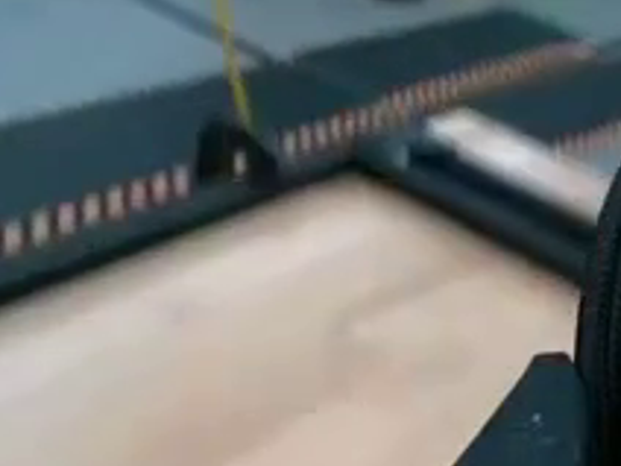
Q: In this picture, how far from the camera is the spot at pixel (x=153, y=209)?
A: roughly 0.60 m
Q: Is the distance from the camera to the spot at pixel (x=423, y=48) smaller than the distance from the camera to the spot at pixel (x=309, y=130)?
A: no
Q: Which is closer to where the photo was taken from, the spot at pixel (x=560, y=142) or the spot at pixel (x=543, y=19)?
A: the spot at pixel (x=560, y=142)
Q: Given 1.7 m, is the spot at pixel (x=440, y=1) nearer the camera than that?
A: no
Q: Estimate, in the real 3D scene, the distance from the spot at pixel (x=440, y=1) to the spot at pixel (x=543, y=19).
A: roughly 0.43 m
